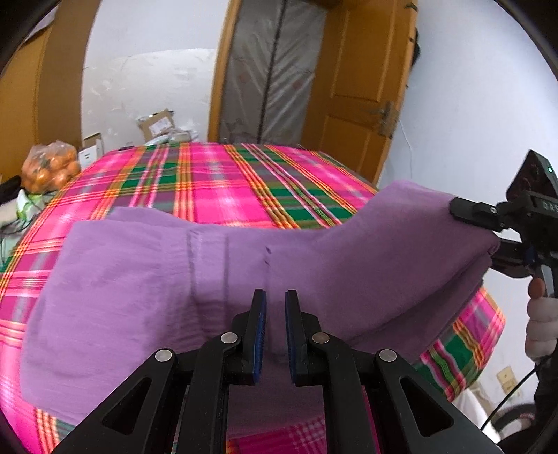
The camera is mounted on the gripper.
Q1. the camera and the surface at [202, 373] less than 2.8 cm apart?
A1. no

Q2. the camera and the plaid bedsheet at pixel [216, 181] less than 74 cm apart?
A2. yes

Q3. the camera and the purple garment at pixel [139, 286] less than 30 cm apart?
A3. yes

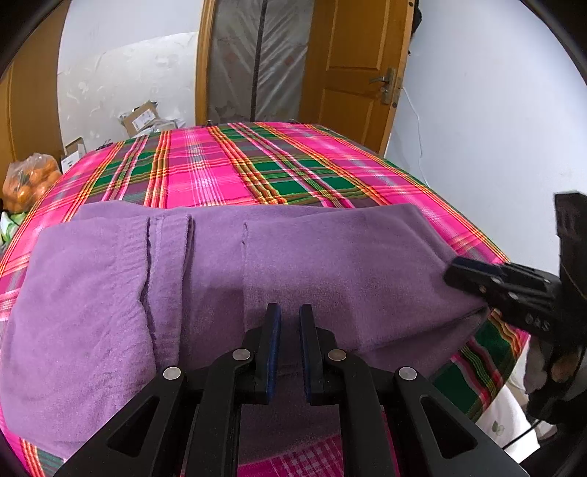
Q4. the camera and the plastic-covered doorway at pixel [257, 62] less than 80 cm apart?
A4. no

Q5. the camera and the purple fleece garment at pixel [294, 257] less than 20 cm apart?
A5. yes

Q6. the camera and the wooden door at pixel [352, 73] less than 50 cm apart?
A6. no

